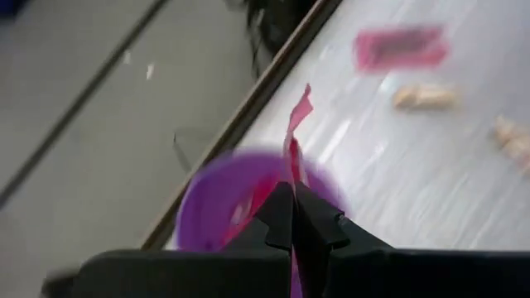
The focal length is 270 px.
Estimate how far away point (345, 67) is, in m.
0.361
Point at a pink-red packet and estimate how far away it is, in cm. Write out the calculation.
Position in the image: (402, 48)
Edges: (355, 51), (446, 45)
Span in the image = √((446 − 355)² + (51 − 45)²) = 91 px
Real span ≈ 11.6 cm
Depth = focal length × real span / span in the image = 270 × 11.6 / 91 = 34.4 cm
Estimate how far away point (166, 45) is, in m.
1.412
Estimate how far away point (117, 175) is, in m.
1.290
